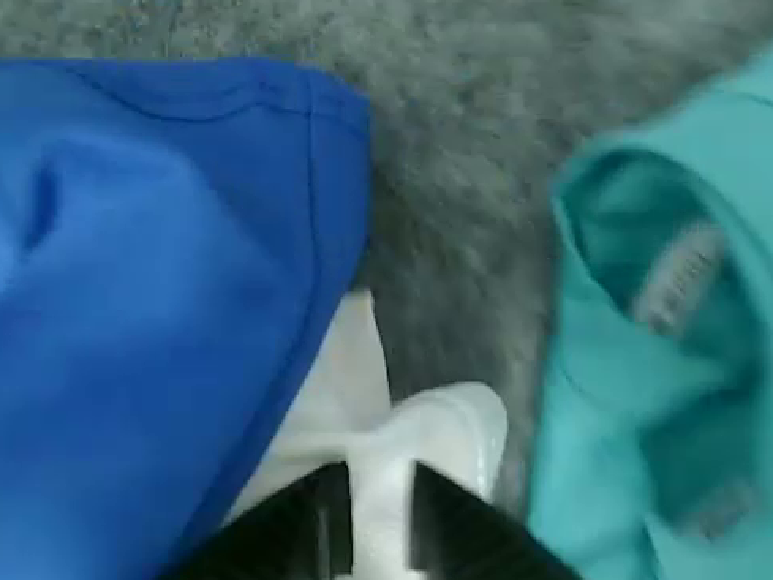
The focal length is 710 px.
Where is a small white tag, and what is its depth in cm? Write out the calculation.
Location: (685, 272)
Opposite edges: (656, 262), (707, 292)
Size in the image = sqrt((707 - 656)^2 + (292 - 262)^2) = 59 px
Physical size ≈ 1.2 cm
Depth = focal length * physical size / size in the image = 710 * 1.2 / 59 = 14.4 cm
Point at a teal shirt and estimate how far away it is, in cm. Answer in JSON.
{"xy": [723, 400], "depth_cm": 15.0}
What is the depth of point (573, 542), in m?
0.158
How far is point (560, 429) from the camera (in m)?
0.155
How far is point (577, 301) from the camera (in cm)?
15.0
